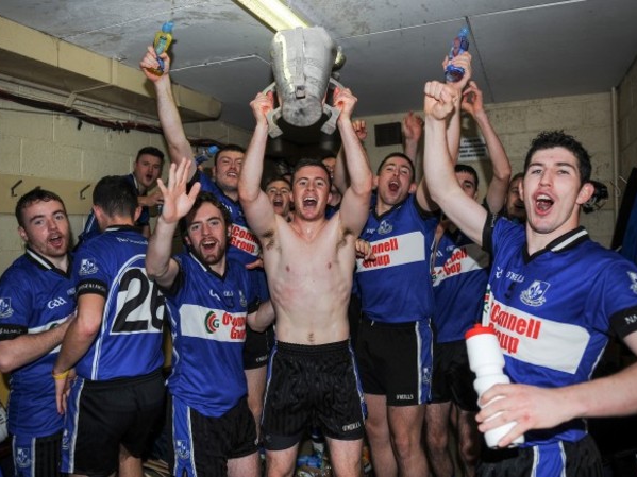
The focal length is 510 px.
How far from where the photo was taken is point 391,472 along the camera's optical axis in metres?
3.52

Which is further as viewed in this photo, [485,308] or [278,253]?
[278,253]

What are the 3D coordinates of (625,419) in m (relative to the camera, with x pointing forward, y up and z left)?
(3.52, -1.27, -2.16)

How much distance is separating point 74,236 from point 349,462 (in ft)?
11.2

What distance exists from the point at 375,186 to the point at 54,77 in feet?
9.24

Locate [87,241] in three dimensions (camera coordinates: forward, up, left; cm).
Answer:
(298, -2, 134)

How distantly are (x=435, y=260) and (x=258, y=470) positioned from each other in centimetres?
198

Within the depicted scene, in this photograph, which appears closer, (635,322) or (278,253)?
(635,322)

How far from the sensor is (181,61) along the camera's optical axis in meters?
4.66

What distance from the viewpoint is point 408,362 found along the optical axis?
3394 millimetres

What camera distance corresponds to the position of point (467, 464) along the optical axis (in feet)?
11.9

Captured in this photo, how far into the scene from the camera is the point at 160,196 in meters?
4.69

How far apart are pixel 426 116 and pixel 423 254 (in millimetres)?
1419

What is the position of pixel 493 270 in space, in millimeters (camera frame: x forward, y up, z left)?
(2136, -135, -743)

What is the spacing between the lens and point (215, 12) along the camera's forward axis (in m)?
3.61

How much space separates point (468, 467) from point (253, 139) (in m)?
2.74

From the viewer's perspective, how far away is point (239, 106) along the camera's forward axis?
6.33 meters

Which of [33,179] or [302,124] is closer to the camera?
[302,124]

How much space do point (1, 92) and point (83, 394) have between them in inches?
104

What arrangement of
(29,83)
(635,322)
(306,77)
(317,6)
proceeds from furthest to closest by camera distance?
(29,83), (317,6), (306,77), (635,322)

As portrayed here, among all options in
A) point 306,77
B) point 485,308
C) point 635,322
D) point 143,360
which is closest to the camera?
point 635,322

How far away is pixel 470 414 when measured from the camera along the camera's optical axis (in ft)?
11.7

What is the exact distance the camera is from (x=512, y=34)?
417 cm
